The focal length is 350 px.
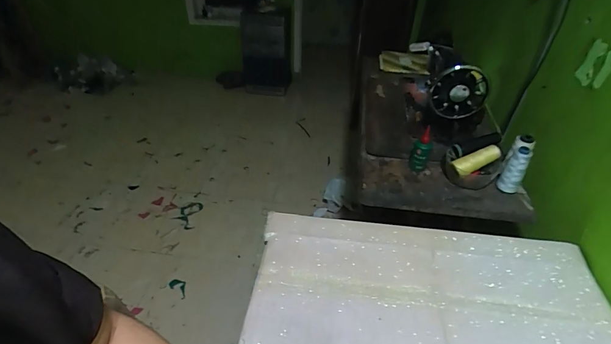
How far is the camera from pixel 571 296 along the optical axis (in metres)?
0.613

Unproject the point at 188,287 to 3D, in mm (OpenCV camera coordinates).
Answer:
(-486, 477, 1458)

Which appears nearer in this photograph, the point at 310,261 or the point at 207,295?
the point at 310,261

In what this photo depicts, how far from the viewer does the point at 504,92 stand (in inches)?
40.09

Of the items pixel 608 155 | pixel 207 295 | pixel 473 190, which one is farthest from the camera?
pixel 207 295

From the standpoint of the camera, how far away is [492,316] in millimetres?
590

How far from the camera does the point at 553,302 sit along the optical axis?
0.608 m

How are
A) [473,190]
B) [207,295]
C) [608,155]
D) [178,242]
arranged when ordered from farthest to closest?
[178,242] > [207,295] > [473,190] > [608,155]

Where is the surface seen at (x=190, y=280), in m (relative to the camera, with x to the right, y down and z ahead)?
(-0.482, 0.453, 1.479)

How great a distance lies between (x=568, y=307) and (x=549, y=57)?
1.717 feet

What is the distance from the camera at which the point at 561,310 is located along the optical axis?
23.54 inches

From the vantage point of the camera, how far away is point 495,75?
1041mm

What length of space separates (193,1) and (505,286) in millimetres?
2467

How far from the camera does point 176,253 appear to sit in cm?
157.9

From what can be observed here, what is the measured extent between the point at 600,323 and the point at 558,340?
0.090m

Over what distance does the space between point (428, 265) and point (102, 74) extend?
8.715ft

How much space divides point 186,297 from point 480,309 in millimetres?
1161

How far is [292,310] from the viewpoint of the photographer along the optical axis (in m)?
0.594

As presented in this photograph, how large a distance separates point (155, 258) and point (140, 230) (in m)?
0.176

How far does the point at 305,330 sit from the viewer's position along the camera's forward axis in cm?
56.6

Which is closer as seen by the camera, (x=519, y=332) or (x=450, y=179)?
(x=519, y=332)

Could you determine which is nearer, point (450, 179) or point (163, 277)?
point (450, 179)

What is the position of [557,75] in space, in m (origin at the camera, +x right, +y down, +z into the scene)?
(0.553, -0.211, 0.791)
